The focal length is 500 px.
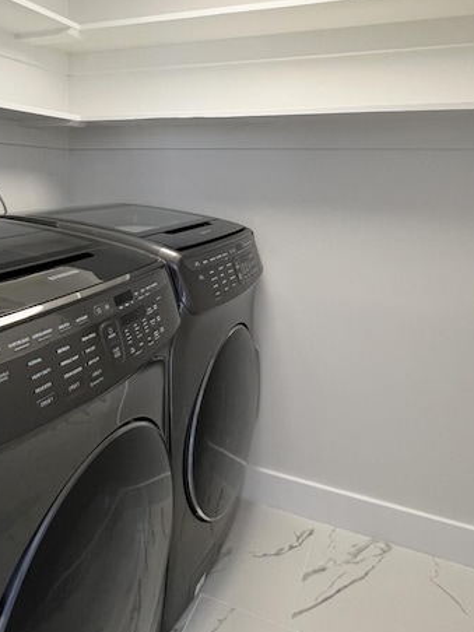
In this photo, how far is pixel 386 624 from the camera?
1.81 meters

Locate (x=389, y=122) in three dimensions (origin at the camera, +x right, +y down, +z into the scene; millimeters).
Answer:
(519, -669, 1660)

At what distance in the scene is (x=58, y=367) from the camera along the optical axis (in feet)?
2.54

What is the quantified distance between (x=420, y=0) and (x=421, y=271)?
903 millimetres

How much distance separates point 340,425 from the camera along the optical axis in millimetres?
2120

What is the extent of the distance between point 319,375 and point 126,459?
4.02 feet

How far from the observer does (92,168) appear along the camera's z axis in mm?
2184

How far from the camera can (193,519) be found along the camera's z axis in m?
1.52

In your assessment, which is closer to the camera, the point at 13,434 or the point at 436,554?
the point at 13,434

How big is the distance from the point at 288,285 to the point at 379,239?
396 millimetres

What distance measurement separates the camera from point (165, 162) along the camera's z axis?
80.7 inches

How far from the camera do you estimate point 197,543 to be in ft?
5.28

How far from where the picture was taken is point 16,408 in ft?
2.26

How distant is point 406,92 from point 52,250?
132cm

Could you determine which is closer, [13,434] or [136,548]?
[13,434]

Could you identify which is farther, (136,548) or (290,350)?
(290,350)

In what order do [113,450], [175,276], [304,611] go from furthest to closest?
1. [304,611]
2. [175,276]
3. [113,450]

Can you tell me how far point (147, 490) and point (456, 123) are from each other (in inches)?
58.2

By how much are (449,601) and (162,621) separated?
0.99 metres

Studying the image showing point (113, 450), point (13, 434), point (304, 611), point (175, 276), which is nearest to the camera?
point (13, 434)

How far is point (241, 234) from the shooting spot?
5.93ft

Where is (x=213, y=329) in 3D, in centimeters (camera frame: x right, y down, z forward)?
(-7, 3, 146)

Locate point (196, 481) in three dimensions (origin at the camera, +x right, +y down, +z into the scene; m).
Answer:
(-0.12, 0.44, 1.49)
